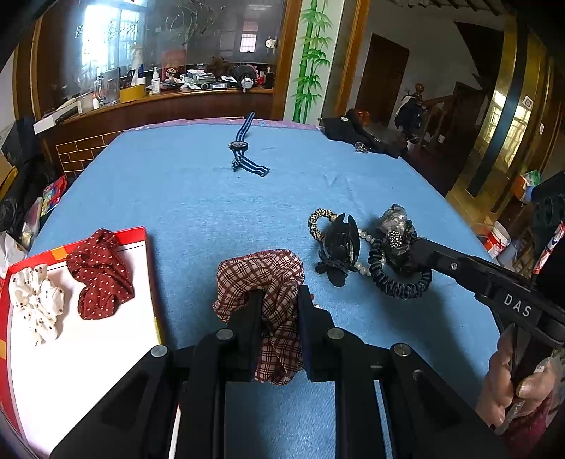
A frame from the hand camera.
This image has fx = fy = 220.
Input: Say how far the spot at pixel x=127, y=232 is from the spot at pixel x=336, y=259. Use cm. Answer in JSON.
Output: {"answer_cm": 24.1}
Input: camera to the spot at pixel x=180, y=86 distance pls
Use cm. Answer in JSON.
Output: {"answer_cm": 61.9}
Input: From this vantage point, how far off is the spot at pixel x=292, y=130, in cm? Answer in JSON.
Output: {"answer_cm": 58.3}
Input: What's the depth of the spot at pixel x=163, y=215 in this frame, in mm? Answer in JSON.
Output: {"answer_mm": 271}
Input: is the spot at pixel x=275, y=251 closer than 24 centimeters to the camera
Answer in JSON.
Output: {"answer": true}
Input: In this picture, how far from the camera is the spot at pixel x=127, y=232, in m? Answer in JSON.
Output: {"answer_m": 0.203}
